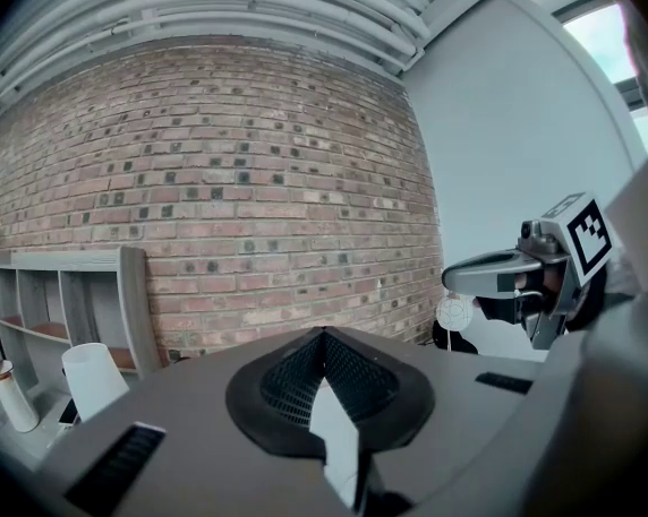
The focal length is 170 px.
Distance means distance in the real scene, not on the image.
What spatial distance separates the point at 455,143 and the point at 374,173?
61.4cm

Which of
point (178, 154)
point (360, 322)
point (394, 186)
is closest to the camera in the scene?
point (178, 154)

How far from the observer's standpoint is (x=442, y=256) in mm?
915

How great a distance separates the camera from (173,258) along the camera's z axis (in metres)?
0.42

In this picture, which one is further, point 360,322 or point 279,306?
point 360,322

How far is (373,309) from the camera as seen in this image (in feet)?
2.30

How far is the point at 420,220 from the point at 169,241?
1092 mm

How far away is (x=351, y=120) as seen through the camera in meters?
0.68

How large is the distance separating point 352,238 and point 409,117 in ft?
3.32

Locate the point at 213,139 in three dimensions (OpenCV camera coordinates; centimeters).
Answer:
(-38.8, -41.1, 45.4)

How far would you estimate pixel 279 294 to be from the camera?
55.0cm

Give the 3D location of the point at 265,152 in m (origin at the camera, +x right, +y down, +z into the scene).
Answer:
(-0.210, -0.380, 0.528)

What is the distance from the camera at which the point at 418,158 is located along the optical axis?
0.86 metres

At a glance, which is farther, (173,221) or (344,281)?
(344,281)

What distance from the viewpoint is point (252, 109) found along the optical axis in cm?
49.9

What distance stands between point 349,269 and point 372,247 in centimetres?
14.5

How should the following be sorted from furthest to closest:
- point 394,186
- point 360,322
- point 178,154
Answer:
point 394,186, point 360,322, point 178,154

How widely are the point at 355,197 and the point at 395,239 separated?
0.28 metres

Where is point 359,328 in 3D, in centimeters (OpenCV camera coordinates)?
(14.6, 29.0, 67.3)

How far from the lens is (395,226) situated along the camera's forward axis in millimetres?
757

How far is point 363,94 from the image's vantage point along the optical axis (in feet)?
2.35

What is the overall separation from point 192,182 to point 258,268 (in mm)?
360

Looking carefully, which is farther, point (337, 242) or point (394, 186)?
point (394, 186)
